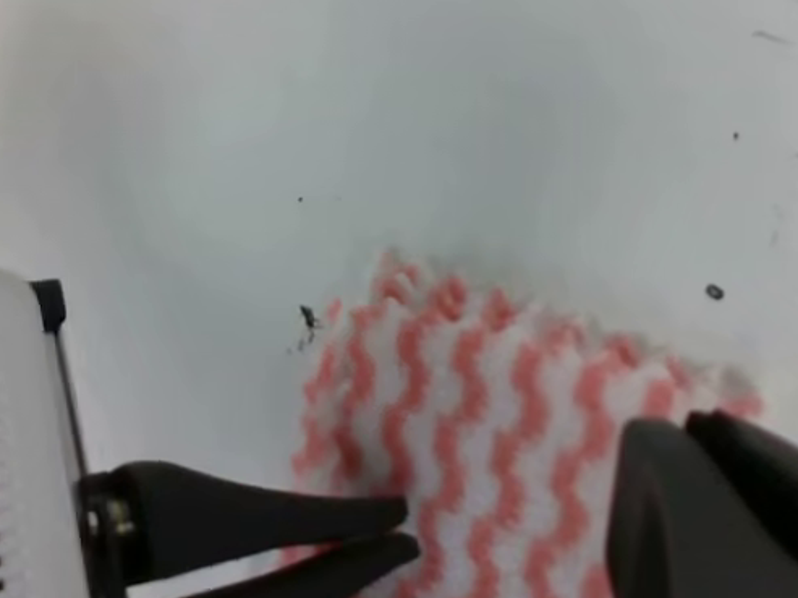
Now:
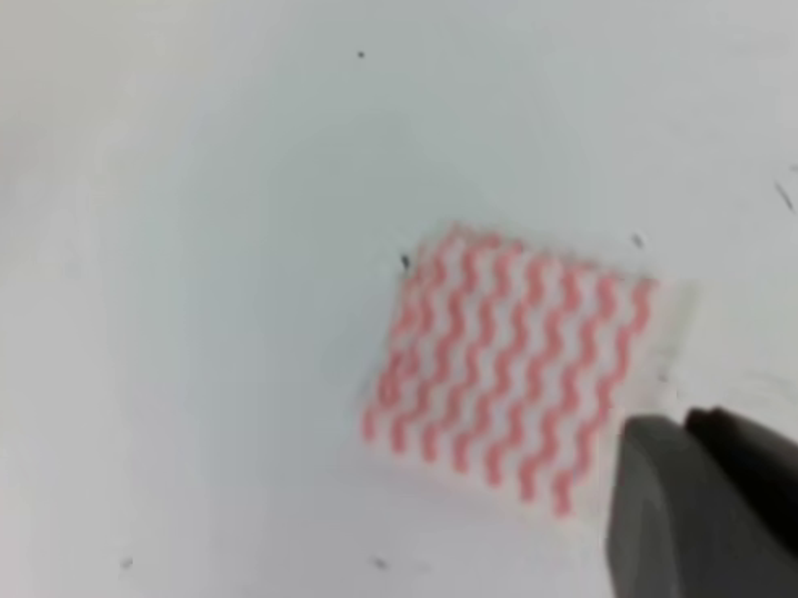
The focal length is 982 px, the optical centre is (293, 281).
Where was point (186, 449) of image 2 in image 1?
out of view
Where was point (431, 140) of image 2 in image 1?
[337, 246]
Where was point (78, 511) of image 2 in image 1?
out of view
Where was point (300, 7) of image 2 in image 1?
out of view
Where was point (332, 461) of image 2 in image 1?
out of view
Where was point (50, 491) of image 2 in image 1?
out of view
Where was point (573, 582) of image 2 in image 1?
out of view
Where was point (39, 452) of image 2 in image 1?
out of view
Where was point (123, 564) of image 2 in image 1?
out of view
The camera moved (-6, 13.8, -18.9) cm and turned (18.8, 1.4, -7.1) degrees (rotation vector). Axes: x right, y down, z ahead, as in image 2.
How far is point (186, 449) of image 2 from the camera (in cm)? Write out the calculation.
Same point in image 1: out of view, so can't triangulate
Estimated depth ≈ 44.8 cm
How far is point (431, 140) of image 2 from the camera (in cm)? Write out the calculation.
Same point in image 1: (337, 246)
Lens distortion: small
With the camera's turn undone = (337, 246) rotated by (-18.8, -1.4, 7.1) degrees = (298, 580)
Parallax in y = 580 - 140 = 440 px
Pixels from centre = 580 - 281 = 299 px
Depth = (focal length × move down - pixels from centre × move ahead) / parallax = (982 × 13.8 - 299 × (-18.9)) / 440 = (13551.6 - (-5651.1)) / 440 = 19202.7 / 440 = 43.6 cm
